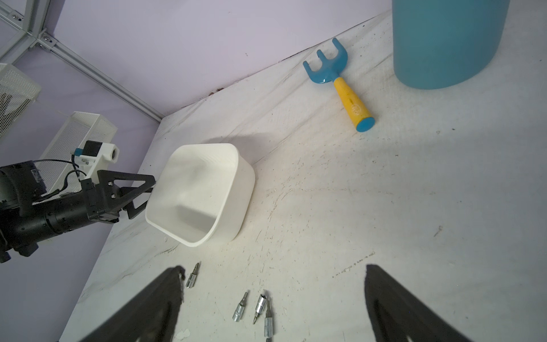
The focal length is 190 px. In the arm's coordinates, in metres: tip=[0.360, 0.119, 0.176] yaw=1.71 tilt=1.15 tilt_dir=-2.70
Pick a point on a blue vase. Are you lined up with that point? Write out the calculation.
Blue vase: at (447, 33)
Where the gripper would land if lowered vertically: (352, 293)
Error right in the picture ≈ 0.154 m
Error up in the picture ≈ 0.196 m
Picture right, in the arm's axes = (cos(yaw), sin(yaw)) = (cos(1.71), sin(1.71)) = (-0.139, 0.990)
Picture up, in the arm's axes = (-sin(yaw), cos(yaw)) = (-0.990, -0.139)
Move = error right · picture right + error up · picture up = 0.154 · (-0.139, 0.990) + 0.196 · (-0.990, -0.139) = (-0.215, 0.125) m
New position = tip + move = (0.360, 0.119) + (-0.215, 0.125) = (0.145, 0.244) m
Length of the move = √((-0.215)² + 0.125²) = 0.249 m
Lined up (within 0.02 m)? 0.249 ≥ 0.02, so no
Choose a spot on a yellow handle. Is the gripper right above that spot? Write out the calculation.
Yellow handle: at (361, 118)
Where the gripper would land if lowered vertically: (352, 293)
Error right in the picture ≈ 0.061 m
Error up in the picture ≈ 0.185 m
Picture right, in the arm's axes = (cos(yaw), sin(yaw)) = (cos(1.71), sin(1.71)) = (-0.139, 0.990)
Picture up, in the arm's axes = (-sin(yaw), cos(yaw)) = (-0.990, -0.139)
Move = error right · picture right + error up · picture up = 0.061 · (-0.139, 0.990) + 0.185 · (-0.990, -0.139) = (-0.192, 0.035) m
New position = tip + move = (0.360, 0.119) + (-0.192, 0.035) = (0.168, 0.154) m
Length of the move = √((-0.192)² + 0.035²) = 0.195 m
Lined up (within 0.02 m)? 0.195 ≥ 0.02, so no
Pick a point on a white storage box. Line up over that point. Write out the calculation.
White storage box: at (200, 197)
Where the gripper would land if lowered vertically: (352, 293)
Error right in the picture ≈ -0.277 m
Error up in the picture ≈ 0.169 m
Picture right, in the arm's axes = (cos(yaw), sin(yaw)) = (cos(1.71), sin(1.71)) = (-0.139, 0.990)
Picture up, in the arm's axes = (-sin(yaw), cos(yaw)) = (-0.990, -0.139)
Move = error right · picture right + error up · picture up = -0.277 · (-0.139, 0.990) + 0.169 · (-0.990, -0.139) = (-0.129, -0.298) m
New position = tip + move = (0.360, 0.119) + (-0.129, -0.298) = (0.231, -0.179) m
Length of the move = √((-0.129)² + (-0.298)²) = 0.325 m
Lined up before the move (within 0.02 m)? 0.325 ≥ 0.02, so no
